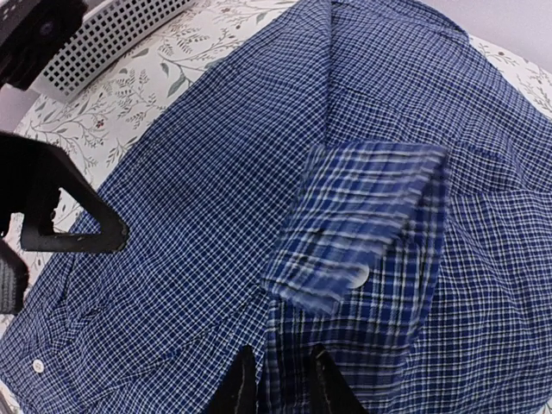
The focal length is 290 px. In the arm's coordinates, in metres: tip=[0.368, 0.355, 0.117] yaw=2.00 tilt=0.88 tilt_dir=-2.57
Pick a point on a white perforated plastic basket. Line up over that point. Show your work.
White perforated plastic basket: pixel (117, 23)
Going straight down, the gripper lands at: (283, 355)
Error right in the image ≈ -0.228 m
Error up in the image ≈ 0.377 m
Image right, in the arm's axes = (cos(yaw), sin(yaw)) = (cos(2.00), sin(2.00)) = (-0.416, 0.909)
Image up, in the arm's axes = (-sin(yaw), cos(yaw)) = (-0.909, -0.416)
Move = error right × image right + error up × image up = -0.228 × (-0.416, 0.909) + 0.377 × (-0.909, -0.416) = (-0.248, -0.364) m
Target = tip + move = (0.368, 0.355) + (-0.248, -0.364) = (0.120, -0.009) m
Length of the move = √((-0.248)² + (-0.364)²) = 0.440 m
Lined up to begin with (within 0.02 m)? 0.440 ≥ 0.02, so no
